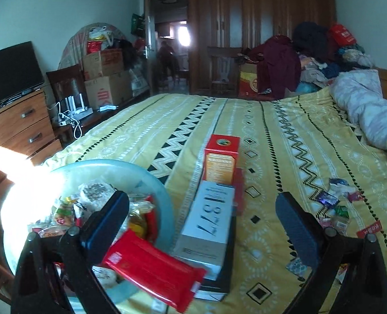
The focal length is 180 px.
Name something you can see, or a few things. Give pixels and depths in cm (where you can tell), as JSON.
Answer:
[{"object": "clear glass bowl", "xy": [161, 193]}, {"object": "red snack packet", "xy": [154, 272], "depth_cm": 15.4}, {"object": "wooden dresser", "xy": [17, 125]}]

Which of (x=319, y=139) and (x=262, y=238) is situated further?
(x=319, y=139)

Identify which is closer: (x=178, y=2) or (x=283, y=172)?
(x=283, y=172)

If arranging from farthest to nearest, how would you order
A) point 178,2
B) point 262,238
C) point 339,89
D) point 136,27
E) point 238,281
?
point 178,2 > point 136,27 > point 339,89 > point 262,238 > point 238,281

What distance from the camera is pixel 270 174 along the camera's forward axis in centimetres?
52.8

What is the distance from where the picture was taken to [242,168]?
1.792 ft

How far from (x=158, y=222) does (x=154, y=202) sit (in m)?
0.051

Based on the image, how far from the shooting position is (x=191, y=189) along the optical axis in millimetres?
481

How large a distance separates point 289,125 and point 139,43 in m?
2.479

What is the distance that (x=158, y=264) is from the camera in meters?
0.162

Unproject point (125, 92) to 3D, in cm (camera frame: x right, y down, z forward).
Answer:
(-73.8, -68.8, 169.7)

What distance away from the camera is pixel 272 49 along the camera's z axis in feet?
4.310

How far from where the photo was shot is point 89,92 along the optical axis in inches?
56.98

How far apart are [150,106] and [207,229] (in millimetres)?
1006

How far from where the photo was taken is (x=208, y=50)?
1782 millimetres

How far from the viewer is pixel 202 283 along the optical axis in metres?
0.204

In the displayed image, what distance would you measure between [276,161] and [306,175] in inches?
5.01

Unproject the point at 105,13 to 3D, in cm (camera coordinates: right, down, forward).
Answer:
(-115.5, -179.4, 145.3)
